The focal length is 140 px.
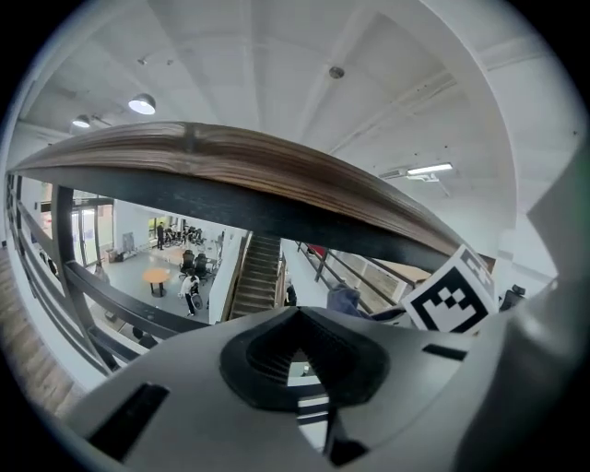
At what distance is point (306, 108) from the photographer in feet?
9.083

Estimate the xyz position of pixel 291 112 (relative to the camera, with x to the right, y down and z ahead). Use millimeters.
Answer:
(-180, -3489, 3118)

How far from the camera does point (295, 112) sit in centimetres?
308.3

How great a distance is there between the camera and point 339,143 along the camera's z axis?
3.830 m

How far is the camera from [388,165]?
3.890 meters

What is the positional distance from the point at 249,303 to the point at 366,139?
5.705m

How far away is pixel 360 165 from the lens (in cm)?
470.0

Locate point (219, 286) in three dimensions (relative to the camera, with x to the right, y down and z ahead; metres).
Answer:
(-1.500, 0.932, 2.388)

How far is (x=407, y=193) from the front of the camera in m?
4.325

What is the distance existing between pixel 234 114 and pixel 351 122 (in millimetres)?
3639

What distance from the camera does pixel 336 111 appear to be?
2.586m

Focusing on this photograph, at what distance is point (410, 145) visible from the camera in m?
2.506

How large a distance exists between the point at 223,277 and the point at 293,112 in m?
4.523

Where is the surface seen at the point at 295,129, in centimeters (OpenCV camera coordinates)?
(-9.0, -354.6, 388.7)

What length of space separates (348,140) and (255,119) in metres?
3.032

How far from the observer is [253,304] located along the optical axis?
3.772 meters
